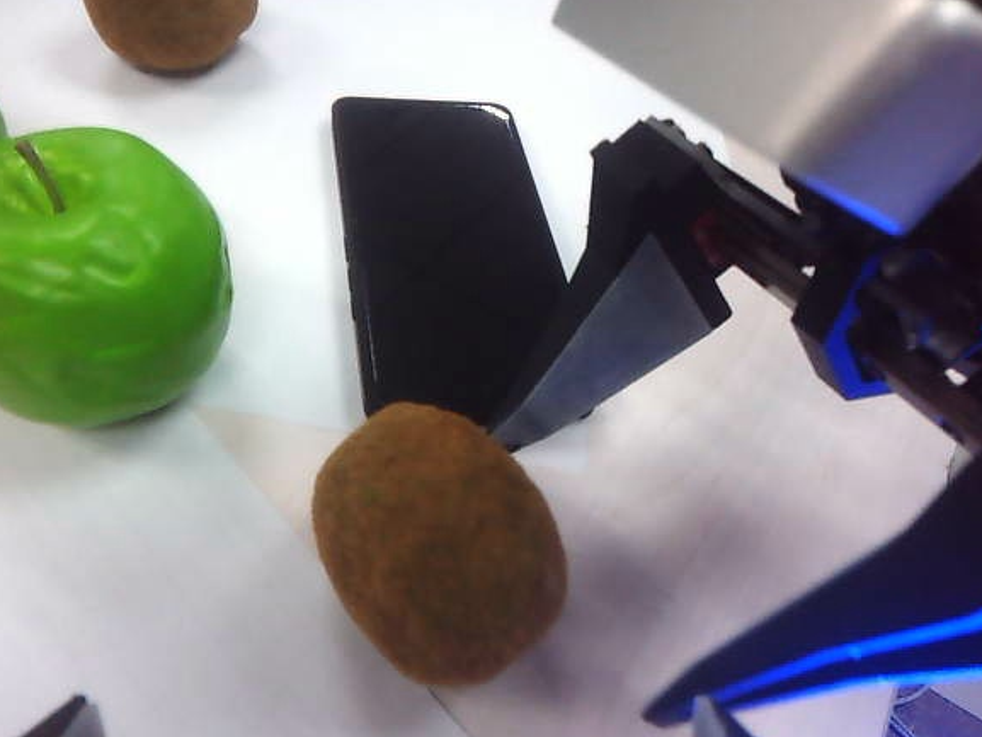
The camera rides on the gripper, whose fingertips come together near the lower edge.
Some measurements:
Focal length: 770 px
Along the approach axis only, how far from the fingertips to the apples at (68, 271)?
(a) 108 mm
(b) 177 mm
(c) 288 mm
(d) 66 mm

a

Looking at this wrist-camera photo, should the end effector go up or down to be pointed right at the apples at (68, 271)?
(a) up
(b) down

a

The apples at (68, 271) right of the gripper?
(a) No
(b) Yes

a

